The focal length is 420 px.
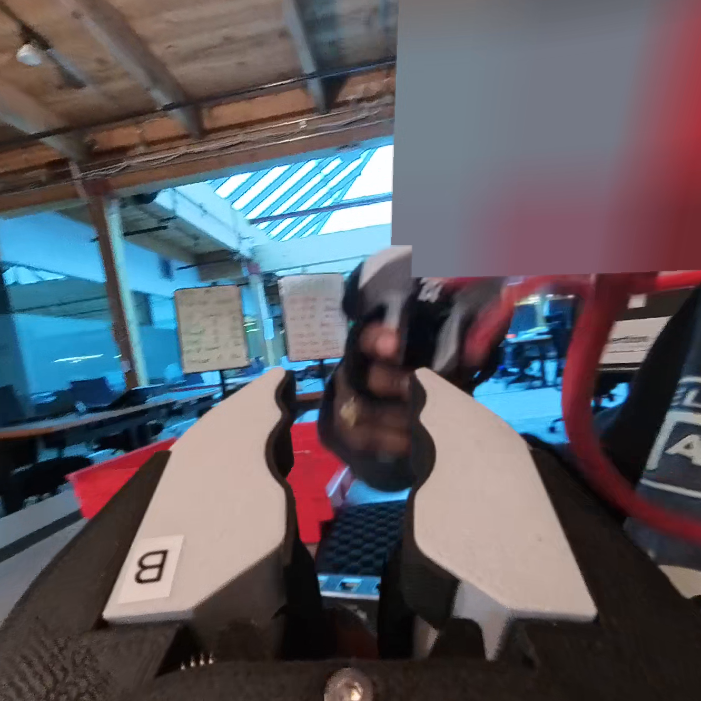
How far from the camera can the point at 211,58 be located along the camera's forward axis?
12.823 feet

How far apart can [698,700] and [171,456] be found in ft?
0.309

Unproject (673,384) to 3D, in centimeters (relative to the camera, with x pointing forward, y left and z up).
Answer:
(26.8, -20.6, -2.4)

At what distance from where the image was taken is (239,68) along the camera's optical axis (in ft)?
13.382

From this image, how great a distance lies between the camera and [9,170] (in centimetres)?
483.5

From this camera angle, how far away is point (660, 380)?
0.920 ft

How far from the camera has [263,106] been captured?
446.4cm

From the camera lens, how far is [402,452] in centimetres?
22.3

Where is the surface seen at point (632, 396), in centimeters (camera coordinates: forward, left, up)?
(30.3, -20.4, -3.7)

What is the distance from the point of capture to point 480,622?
2.32 inches

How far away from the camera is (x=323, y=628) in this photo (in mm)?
212

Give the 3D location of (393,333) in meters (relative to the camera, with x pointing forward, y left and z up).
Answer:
(0.195, -0.019, 0.005)

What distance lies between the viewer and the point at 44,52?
358.3 cm
